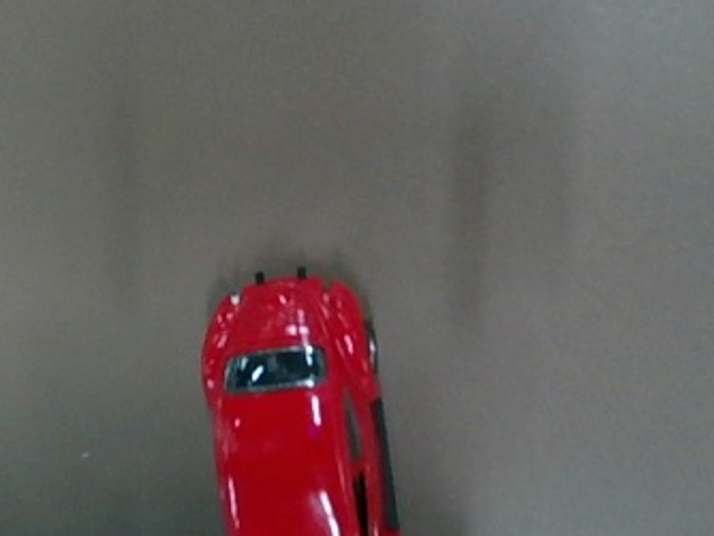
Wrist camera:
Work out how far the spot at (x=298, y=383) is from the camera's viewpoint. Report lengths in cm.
It's about 17.2 cm away.
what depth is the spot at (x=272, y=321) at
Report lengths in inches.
Maybe 7.1 in.
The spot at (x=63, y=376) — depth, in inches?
It's about 8.2 in away.
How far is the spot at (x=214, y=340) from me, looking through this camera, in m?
It's roughly 0.184 m from the lens.
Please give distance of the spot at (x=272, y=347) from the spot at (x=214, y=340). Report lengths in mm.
16 mm or so.
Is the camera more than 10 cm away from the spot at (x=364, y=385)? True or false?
True
